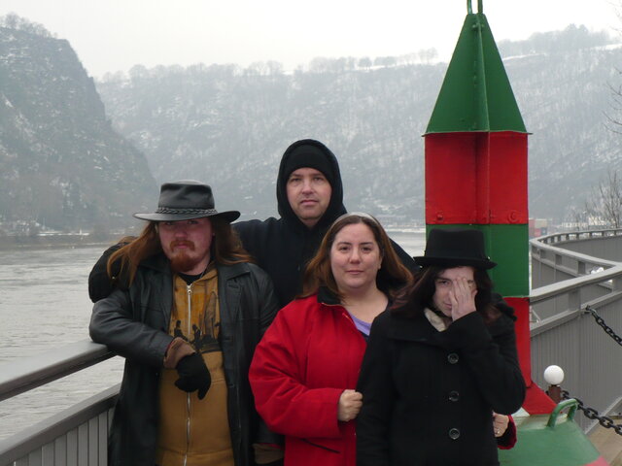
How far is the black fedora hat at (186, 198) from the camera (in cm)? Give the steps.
Endpoints: (134, 214), (240, 215)
Physical span ≈ 30.4 cm
Span in the image = √((240 - 134)² + (215 - 214)²) = 106 px
Focal length ≈ 1580 px
Distance from the camera = focal length · physical span / span in the image = 1580 · 30.4 / 106 = 453.1 cm
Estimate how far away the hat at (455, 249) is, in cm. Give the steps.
Endpoints: (414, 260), (495, 263)
Physical span ≈ 22.6 cm
Span in the image = √((495 - 414)² + (263 - 260)²) = 81 px
Distance from the camera = focal length · physical span / span in the image = 1580 · 22.6 / 81 = 440.8 cm
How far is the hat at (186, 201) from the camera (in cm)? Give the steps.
Endpoints: (134, 214), (240, 214)
Physical span ≈ 30.3 cm
Span in the image = 240 - 134 = 106 px
Distance from the camera = focal length · physical span / span in the image = 1580 · 30.3 / 106 = 451.6 cm
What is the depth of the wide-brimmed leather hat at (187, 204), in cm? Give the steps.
Endpoints: (133, 214), (240, 214)
Physical span ≈ 30.5 cm
Span in the image = 240 - 133 = 107 px
Distance from the camera = focal length · physical span / span in the image = 1580 · 30.5 / 107 = 450.4 cm
